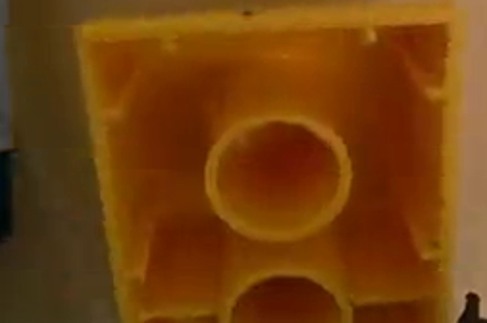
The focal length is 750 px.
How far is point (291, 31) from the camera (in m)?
0.07
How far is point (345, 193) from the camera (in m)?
0.07
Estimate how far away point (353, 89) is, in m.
0.08
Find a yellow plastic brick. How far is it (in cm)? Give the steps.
Pixel: (287, 272)
Edges: (114, 275), (449, 275)
Apparent size = 449 − 114 = 335 px
Actual size ≈ 3.4 cm
Depth = focal length × actual size / apparent size = 750 × 3.4 / 335 = 7.6 cm
